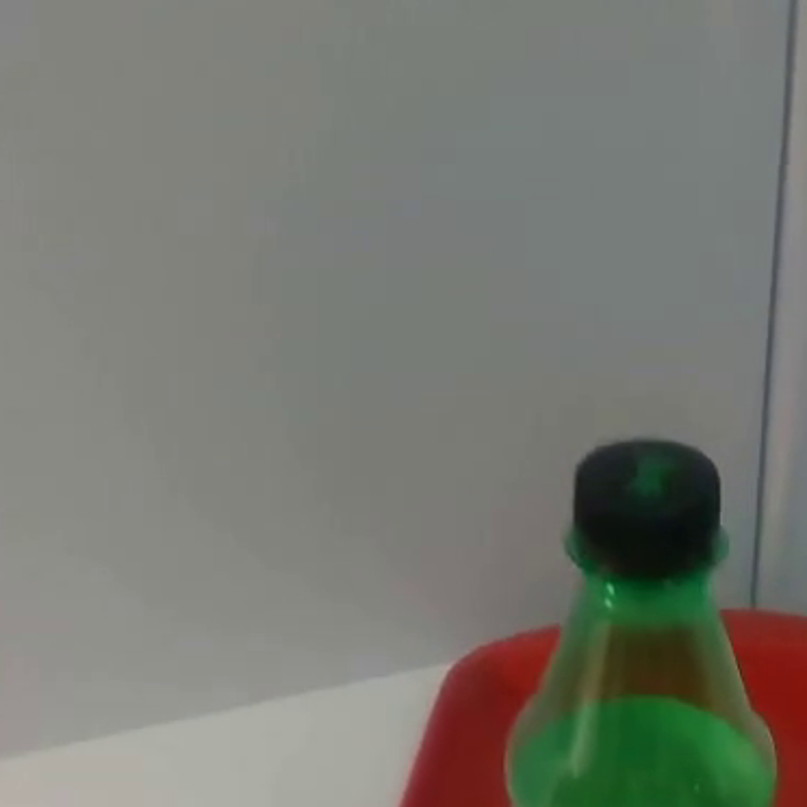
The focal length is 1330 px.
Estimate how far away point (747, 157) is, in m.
0.495
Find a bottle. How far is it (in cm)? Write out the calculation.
Position in the image: (638, 756)
Opposite edges: (510, 736), (769, 736)
Apparent span = 769 - 510 = 259 px
True span: about 5.9 cm
Depth = focal length * true span / apparent span = 1330 * 5.9 / 259 = 30.3 cm
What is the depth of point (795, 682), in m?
0.539
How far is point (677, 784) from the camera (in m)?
0.288
